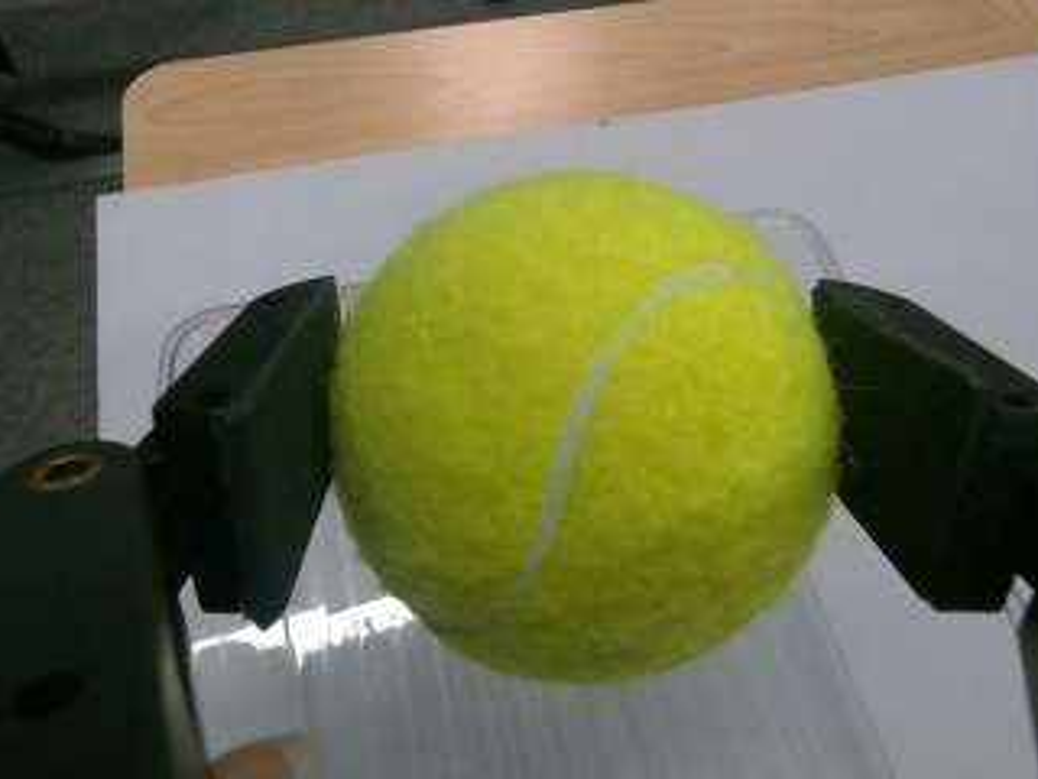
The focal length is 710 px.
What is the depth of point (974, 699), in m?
0.20
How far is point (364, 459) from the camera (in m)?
0.09
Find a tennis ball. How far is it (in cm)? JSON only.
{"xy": [588, 413], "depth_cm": 7.7}
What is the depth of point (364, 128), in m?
0.32
